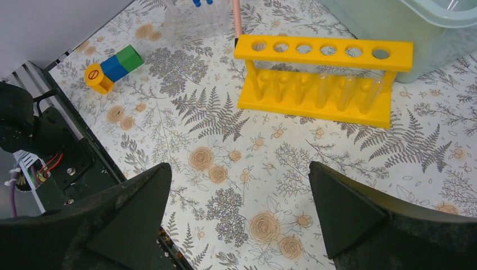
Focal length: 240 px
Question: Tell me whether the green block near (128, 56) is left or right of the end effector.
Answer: left

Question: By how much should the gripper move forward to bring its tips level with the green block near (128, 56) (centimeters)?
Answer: 35.9 centimeters

